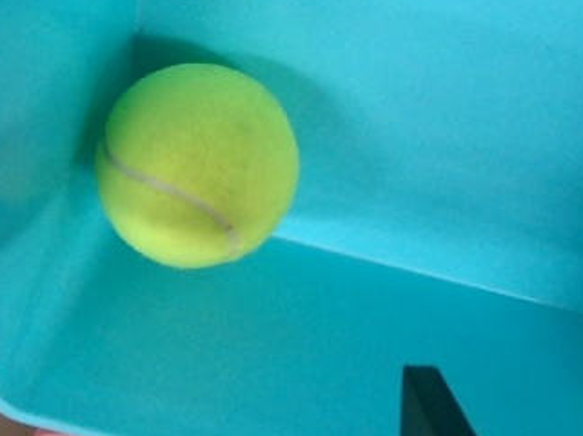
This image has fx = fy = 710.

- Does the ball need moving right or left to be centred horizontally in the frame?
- right
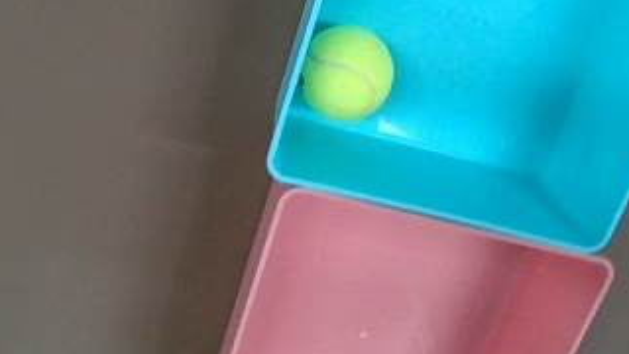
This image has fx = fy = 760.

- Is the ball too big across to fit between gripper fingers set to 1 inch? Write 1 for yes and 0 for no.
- 1
